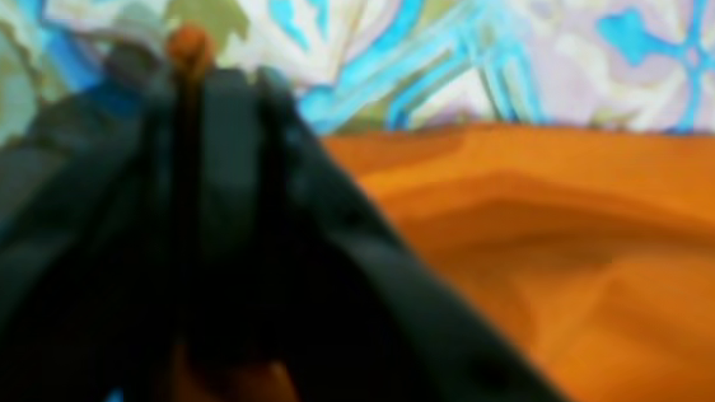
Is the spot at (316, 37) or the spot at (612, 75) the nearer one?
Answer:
The nearer one is the spot at (316, 37).
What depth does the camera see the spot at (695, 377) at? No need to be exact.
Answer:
It's 182 millimeters away.
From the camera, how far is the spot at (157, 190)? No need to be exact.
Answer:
Looks like 93 millimeters.
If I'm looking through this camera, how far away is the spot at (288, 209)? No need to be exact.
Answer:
91 millimeters from the camera.
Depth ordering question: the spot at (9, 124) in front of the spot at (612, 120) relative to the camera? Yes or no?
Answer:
yes
